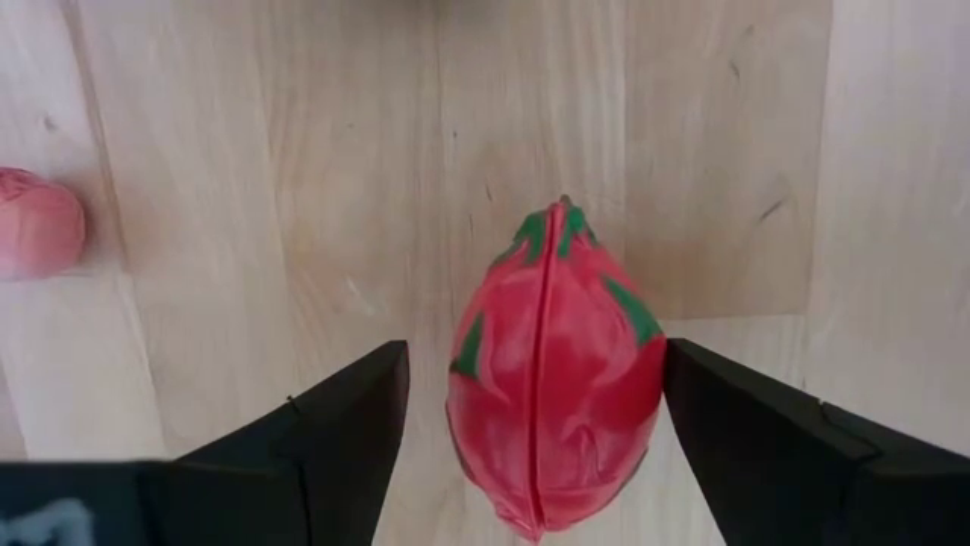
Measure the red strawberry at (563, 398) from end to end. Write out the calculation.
Actual size: about 4.9 cm
Opposite edges: (484, 283), (622, 484)
Apparent size = sqrt((622 - 484)^2 + (484 - 283)^2) = 244 px
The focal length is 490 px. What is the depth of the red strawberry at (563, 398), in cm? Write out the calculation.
Depth = focal length * actual size / apparent size = 490 * 4.9 / 244 = 9.8 cm
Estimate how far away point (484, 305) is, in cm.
10.0
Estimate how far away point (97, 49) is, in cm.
12.8
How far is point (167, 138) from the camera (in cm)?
13.1
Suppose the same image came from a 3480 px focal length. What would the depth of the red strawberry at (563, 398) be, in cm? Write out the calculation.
Depth = focal length * actual size / apparent size = 3480 * 4.9 / 244 = 69.9 cm
